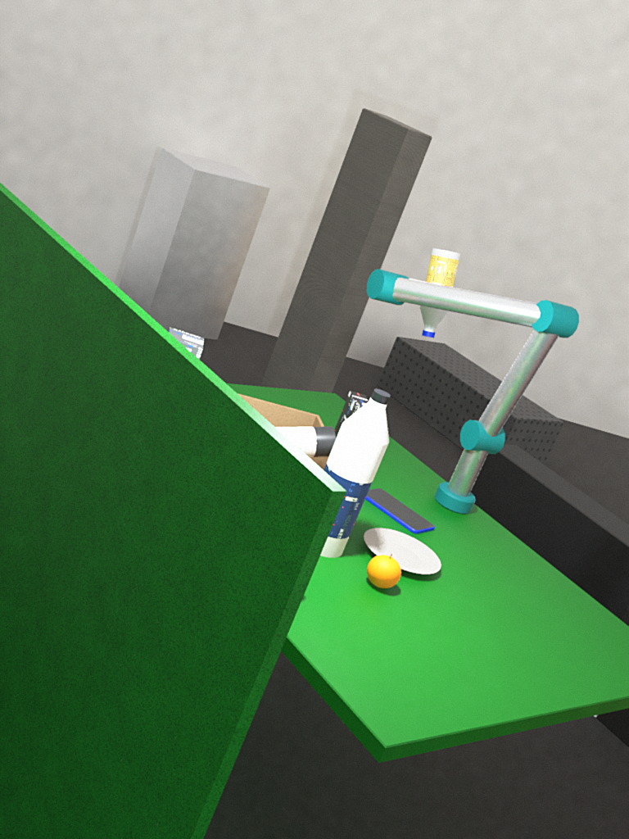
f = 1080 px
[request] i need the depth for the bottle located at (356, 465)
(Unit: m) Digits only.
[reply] 1.87
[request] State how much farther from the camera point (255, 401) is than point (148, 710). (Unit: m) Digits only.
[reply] 0.95
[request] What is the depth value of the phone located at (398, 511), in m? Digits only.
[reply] 2.22
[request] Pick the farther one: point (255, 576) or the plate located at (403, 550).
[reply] plate located at (403, 550)
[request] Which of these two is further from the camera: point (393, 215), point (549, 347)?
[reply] point (393, 215)
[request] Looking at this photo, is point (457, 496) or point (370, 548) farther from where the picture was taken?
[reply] point (457, 496)
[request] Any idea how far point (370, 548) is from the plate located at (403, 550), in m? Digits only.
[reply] 0.10
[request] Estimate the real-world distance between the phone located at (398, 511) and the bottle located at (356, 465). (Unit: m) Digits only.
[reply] 0.38
